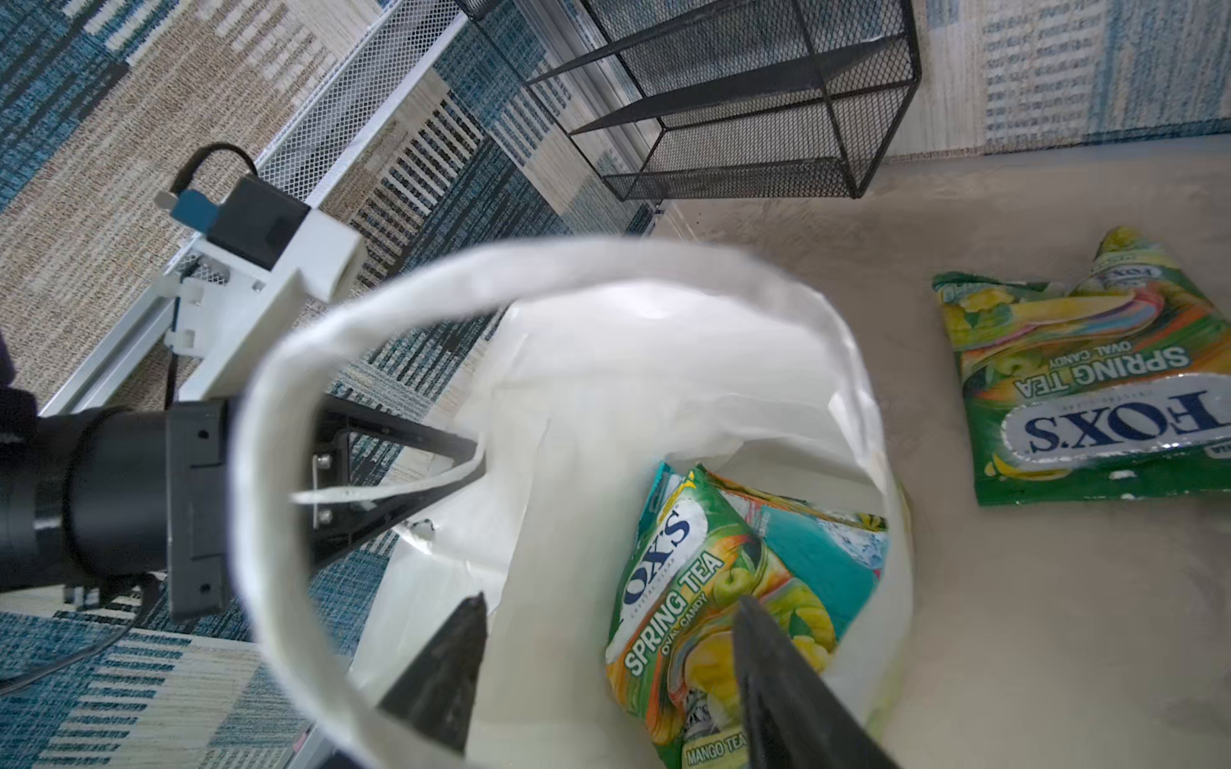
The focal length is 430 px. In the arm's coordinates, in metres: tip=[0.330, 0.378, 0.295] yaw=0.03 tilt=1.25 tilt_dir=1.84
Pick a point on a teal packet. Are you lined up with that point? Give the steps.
Teal packet: at (824, 554)
Going straight down, the gripper lands at: (866, 718)
Error right in the image: about 0.019 m (as if seen from straight overhead; perspective puts the point's pixel left of the landing spot)
Error up in the image: about 0.064 m
Image right, in the arm's axes = (cos(yaw), sin(yaw)) = (cos(0.03), sin(0.03)) = (1.000, 0.030)
Image up, in the arm's axes = (-sin(yaw), cos(yaw)) = (-0.030, 1.000)
Move = error right * image right + error up * image up = 0.019 * (1.000, 0.030) + 0.064 * (-0.030, 1.000) = (0.017, 0.065) m
New position = tip + move = (0.330, 0.378) + (0.017, 0.065) = (0.347, 0.443) m
Distance to move = sqrt(0.017^2 + 0.065^2) = 0.067 m
Lined up (within 0.02 m)? 0.067 >= 0.02, so no
